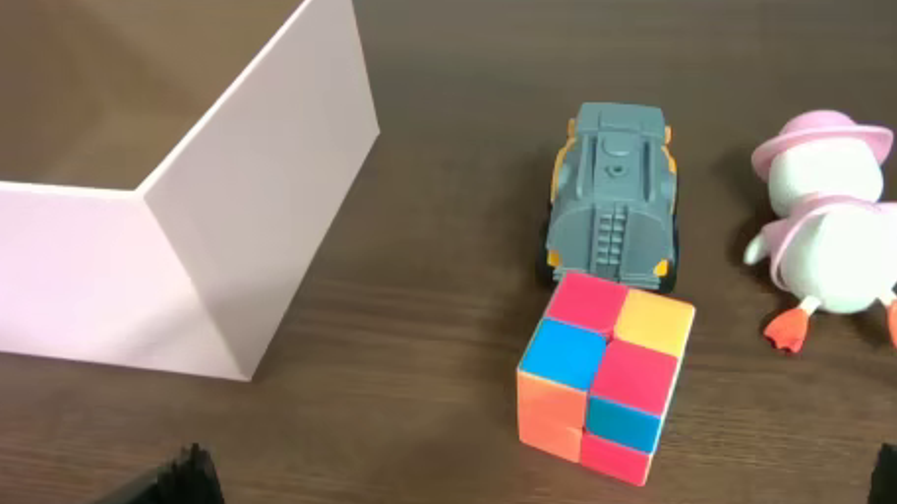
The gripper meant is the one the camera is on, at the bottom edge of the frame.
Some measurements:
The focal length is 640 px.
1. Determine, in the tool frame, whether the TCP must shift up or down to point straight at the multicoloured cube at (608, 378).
To aim directly at the multicoloured cube at (608, 378), the end effector must shift, in its own frame, down.
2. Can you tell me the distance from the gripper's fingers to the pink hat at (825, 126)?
Around 27.1 centimetres to the pink hat at (825, 126).
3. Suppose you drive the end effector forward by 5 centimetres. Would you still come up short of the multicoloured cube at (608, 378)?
yep
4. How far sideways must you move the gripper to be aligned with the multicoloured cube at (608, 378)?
Roughly 2.5 centimetres to the right for the multicoloured cube at (608, 378).
